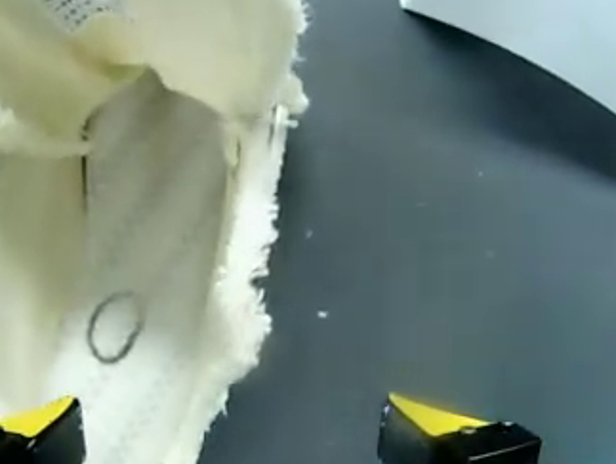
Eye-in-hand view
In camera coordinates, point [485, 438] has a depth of 8 centimetres.
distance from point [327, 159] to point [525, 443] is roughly 16 centimetres
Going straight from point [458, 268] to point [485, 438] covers 15 centimetres.
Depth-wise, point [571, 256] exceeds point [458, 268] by 4 centimetres.
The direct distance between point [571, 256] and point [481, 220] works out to 10 centimetres.
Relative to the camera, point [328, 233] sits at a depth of 20 centimetres.
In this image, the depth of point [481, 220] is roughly 23 centimetres.
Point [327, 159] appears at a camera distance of 20 centimetres.
